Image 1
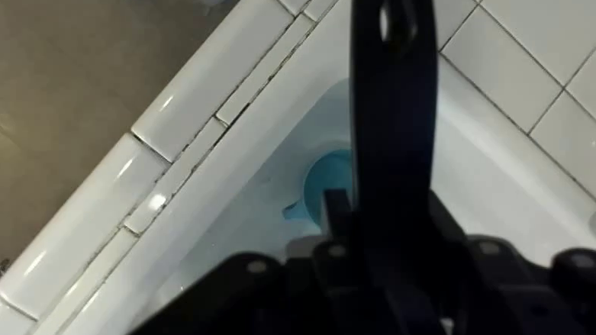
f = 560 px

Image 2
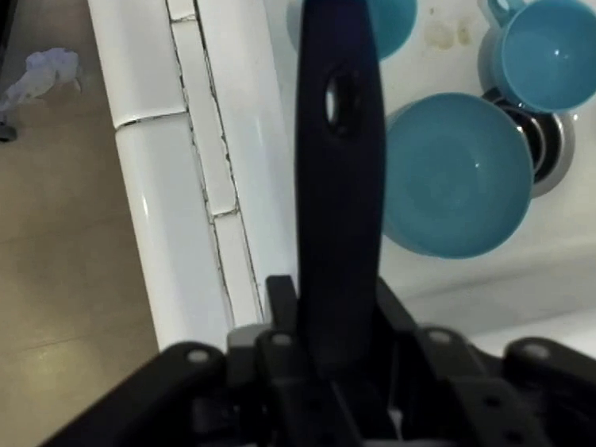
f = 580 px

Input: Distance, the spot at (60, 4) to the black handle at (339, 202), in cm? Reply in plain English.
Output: Looks like 127.0 centimetres.
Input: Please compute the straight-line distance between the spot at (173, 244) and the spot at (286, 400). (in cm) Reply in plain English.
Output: It comes to 23.0 centimetres.
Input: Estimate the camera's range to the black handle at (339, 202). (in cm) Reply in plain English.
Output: Somewhere near 13.5 centimetres.
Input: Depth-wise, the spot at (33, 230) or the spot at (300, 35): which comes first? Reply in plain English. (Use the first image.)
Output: That's the spot at (300, 35).
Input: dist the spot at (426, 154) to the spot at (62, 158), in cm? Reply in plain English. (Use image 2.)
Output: Approximately 89.9 centimetres.
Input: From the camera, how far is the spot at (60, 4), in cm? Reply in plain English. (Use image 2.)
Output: I'd say 120.1 centimetres.
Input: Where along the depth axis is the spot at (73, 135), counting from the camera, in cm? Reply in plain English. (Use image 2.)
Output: Roughly 120.5 centimetres.
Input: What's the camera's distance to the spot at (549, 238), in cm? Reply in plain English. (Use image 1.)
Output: Roughly 57.2 centimetres.
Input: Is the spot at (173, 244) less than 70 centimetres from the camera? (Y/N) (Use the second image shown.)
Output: Y.
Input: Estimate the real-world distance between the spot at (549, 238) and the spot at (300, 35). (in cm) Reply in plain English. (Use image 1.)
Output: Approximately 32.9 centimetres.
